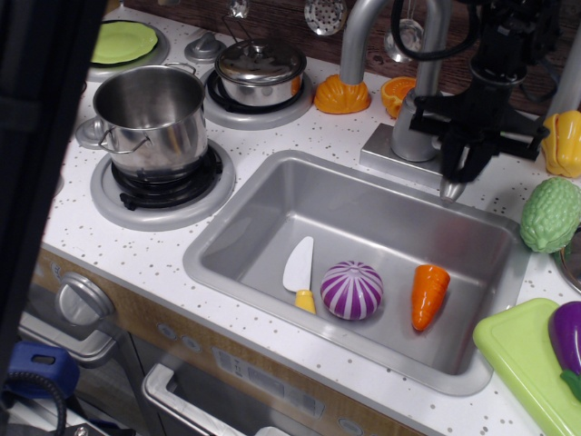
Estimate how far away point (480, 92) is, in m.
0.400
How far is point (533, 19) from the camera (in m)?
0.367
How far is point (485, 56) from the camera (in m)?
0.384
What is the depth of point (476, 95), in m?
0.404
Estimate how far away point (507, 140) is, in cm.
43.4
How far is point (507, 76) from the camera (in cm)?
38.0
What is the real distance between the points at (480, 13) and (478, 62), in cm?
3.4
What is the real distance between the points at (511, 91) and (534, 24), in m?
0.047
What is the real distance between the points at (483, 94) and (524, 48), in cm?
4.5
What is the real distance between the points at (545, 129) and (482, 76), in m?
0.073
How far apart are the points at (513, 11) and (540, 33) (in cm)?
3.5
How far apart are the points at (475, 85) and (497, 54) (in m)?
0.029
